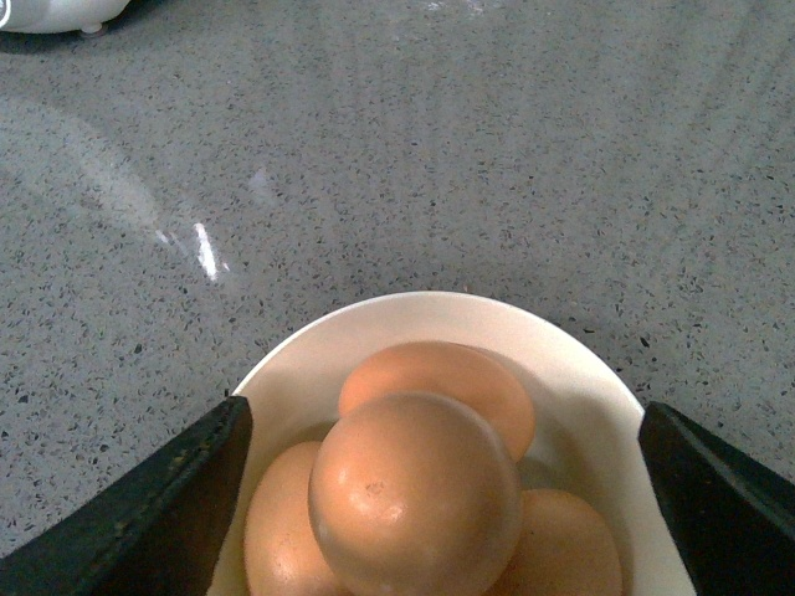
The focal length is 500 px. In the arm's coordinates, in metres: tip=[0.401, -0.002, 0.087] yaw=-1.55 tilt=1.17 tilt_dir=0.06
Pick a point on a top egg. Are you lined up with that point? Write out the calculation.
Top egg: at (413, 498)
Spot straight below the gripper: (437, 415)
Gap right in the picture ≈ -0.004 m
Gap up in the picture ≈ -0.019 m
Picture right, in the arm's axes = (cos(yaw), sin(yaw)) = (cos(-1.55), sin(-1.55)) = (0.021, -1.000)
Picture up, in the arm's axes = (-sin(yaw), cos(yaw)) = (1.000, 0.021)
Move = gap right * picture right + gap up * picture up = -0.004 * (0.021, -1.000) + (-0.019) * (1.000, 0.021) = (-0.019, 0.004) m
Goal = tip + move = (0.401, -0.002) + (-0.019, 0.004) = (0.382, 0.002) m
Length of the move = sqrt((-0.019)^2 + 0.004^2) = 0.019 m
Lined up (within 0.02 m)? 0.019 < 0.02, so yes
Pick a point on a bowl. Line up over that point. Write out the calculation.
Bowl: at (574, 395)
Spot straight below the gripper: (437, 415)
Gap right in the picture ≈ 0.037 m
Gap up in the picture ≈ 0.018 m
Picture right, in the arm's axes = (cos(yaw), sin(yaw)) = (cos(-1.55), sin(-1.55)) = (0.021, -1.000)
Picture up, in the arm's axes = (-sin(yaw), cos(yaw)) = (1.000, 0.021)
Move = gap right * picture right + gap up * picture up = 0.037 * (0.021, -1.000) + 0.018 * (1.000, 0.021) = (0.019, -0.037) m
Goal = tip + move = (0.401, -0.002) + (0.019, -0.037) = (0.420, -0.039) m
Length of the move = sqrt(0.019^2 + (-0.037)^2) = 0.042 m
Lined up before the move (within 0.02 m)? 0.042 >= 0.02, so no
